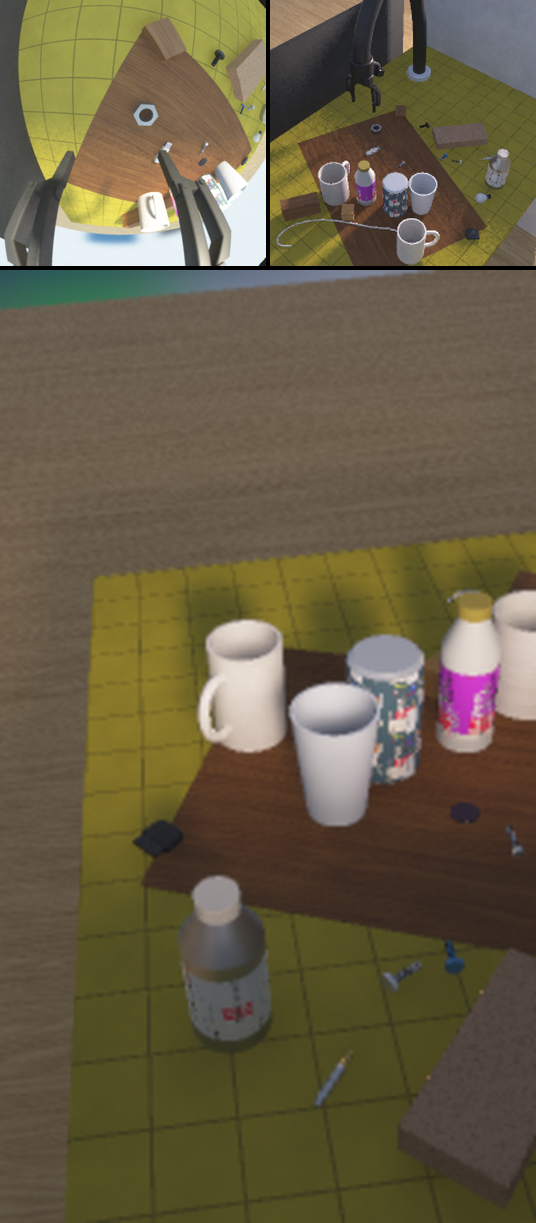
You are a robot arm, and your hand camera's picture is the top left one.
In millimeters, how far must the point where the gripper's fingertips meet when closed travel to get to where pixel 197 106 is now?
169

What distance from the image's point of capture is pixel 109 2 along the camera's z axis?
3.61 inches

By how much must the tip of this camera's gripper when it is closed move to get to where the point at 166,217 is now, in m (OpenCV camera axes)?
(0.107, 0.195, 0.144)

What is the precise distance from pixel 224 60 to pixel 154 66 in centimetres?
14.2

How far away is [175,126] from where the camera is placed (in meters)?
0.204

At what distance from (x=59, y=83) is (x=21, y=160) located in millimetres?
302

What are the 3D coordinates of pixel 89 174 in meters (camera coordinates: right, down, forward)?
(-0.096, 0.092, 0.242)

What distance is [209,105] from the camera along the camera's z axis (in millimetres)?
189

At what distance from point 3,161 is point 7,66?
24.2 centimetres

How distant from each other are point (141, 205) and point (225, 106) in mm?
313

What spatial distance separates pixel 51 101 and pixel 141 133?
160 mm

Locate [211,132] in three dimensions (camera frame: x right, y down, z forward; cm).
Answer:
(16.9, -0.2, 22.2)

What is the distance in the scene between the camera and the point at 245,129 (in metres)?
0.238

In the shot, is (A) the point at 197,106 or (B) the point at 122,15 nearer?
(B) the point at 122,15

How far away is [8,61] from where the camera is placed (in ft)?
0.436

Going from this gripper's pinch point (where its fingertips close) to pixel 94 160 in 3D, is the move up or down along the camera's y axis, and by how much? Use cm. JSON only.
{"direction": "down", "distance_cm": 3.5}

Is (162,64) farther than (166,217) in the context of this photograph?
No

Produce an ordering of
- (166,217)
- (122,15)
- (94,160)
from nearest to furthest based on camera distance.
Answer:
1. (122,15)
2. (94,160)
3. (166,217)

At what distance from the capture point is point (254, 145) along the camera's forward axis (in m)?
0.287

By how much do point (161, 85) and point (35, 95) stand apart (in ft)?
0.663

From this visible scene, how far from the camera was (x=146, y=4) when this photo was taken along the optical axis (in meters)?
0.099

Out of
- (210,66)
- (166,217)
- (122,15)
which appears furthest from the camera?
(166,217)

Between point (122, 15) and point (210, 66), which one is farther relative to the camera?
point (210, 66)

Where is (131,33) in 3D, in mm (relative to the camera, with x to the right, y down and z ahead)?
(2, -133, 123)

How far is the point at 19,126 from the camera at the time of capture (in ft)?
0.767

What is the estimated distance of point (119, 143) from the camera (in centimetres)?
20.9
